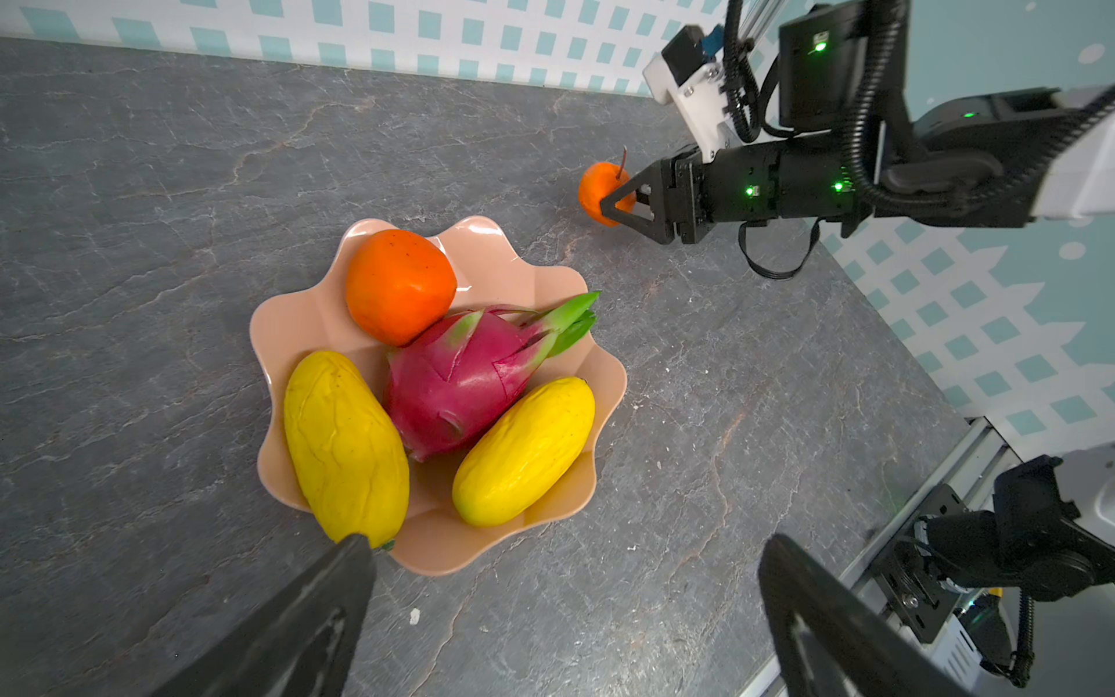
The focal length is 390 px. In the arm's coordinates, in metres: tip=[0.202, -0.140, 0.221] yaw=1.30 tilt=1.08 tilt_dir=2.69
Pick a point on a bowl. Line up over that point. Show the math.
Bowl: at (304, 323)
Spot straight below the gripper: (454, 595)
Error right in the image ≈ -0.128 m
Error up in the image ≈ 0.145 m
Image right, in the arm's axes = (cos(yaw), sin(yaw)) = (cos(1.30), sin(1.30)) = (0.267, 0.964)
Image up, in the arm's axes = (-sin(yaw), cos(yaw)) = (-0.964, 0.267)
Move = error right × image right + error up × image up = -0.128 × (0.267, 0.964) + 0.145 × (-0.964, 0.267) = (-0.174, -0.085) m
Target = tip + move = (0.202, -0.140) + (-0.174, -0.085) = (0.028, -0.225) m
Length of the move = √((-0.174)² + (-0.085)²) = 0.194 m
Lined up to begin with (within 0.02 m)? 0.194 ≥ 0.02, so no
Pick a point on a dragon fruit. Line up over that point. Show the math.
Dragon fruit: at (462, 373)
Spot straight below the gripper: (454, 595)
Error right in the image ≈ -0.022 m (measured in the arm's xy plane; from this camera angle, the point appears right of the landing spot)
Error up in the image ≈ 0.108 m
Image right, in the arm's axes = (cos(yaw), sin(yaw)) = (cos(1.30), sin(1.30)) = (0.267, 0.964)
Image up, in the arm's axes = (-sin(yaw), cos(yaw)) = (-0.964, 0.267)
Move = error right × image right + error up × image up = -0.022 × (0.267, 0.964) + 0.108 × (-0.964, 0.267) = (-0.110, 0.008) m
Target = tip + move = (0.202, -0.140) + (-0.110, 0.008) = (0.092, -0.132) m
Length of the move = √((-0.110)² + 0.008²) = 0.110 m
Lined up to begin with (within 0.02 m)? 0.110 ≥ 0.02, so no
